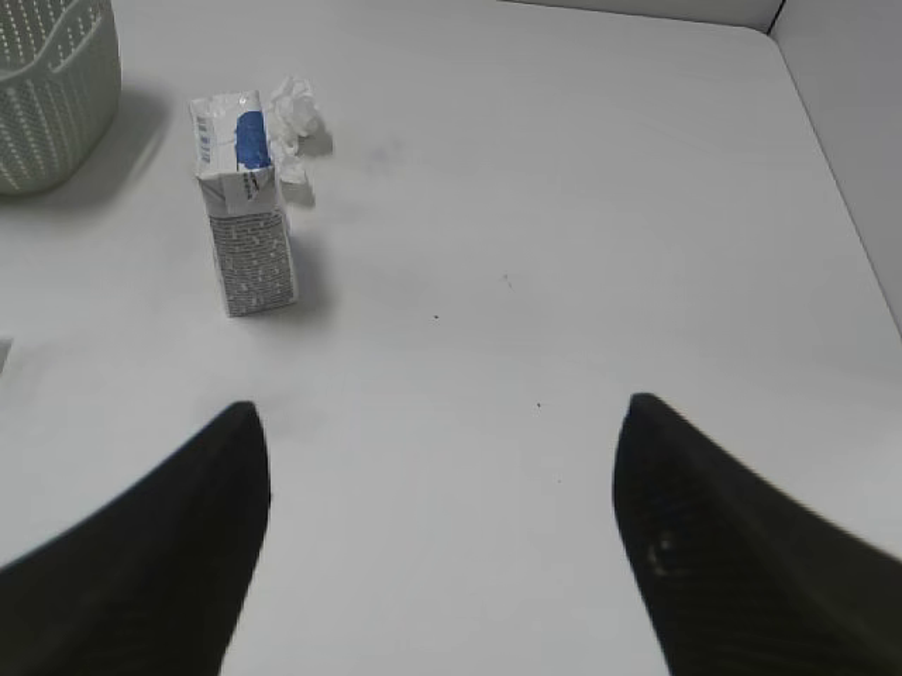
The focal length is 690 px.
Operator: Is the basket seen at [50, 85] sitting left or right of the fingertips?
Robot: Left
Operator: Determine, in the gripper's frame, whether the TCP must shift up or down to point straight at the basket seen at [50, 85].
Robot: Up
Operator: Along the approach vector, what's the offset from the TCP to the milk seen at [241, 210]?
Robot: About 224 mm
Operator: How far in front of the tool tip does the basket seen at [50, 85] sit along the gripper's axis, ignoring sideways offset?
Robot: About 298 mm
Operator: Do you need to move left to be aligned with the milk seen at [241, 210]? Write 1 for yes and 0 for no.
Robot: 1
